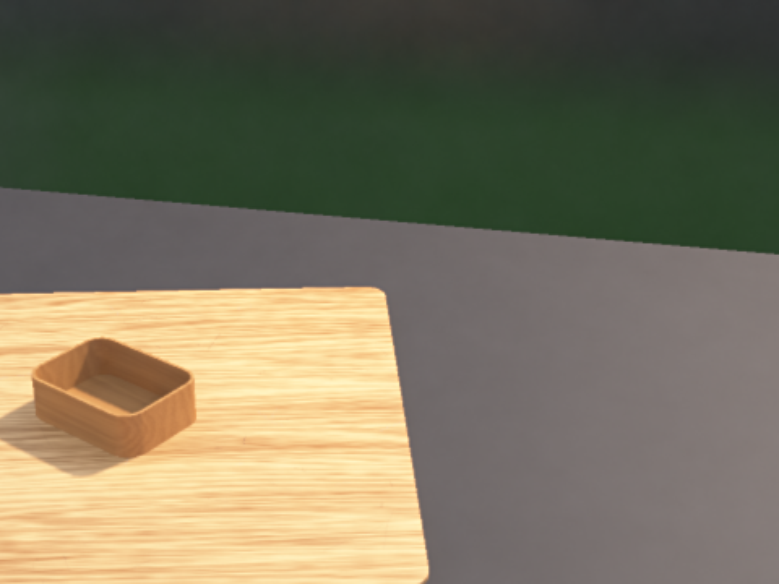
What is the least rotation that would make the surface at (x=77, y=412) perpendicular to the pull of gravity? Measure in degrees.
90°.
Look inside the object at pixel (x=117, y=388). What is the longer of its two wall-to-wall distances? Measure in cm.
8 centimeters.
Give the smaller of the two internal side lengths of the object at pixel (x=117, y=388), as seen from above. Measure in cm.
6 centimeters.
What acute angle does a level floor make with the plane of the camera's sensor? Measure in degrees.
63°.
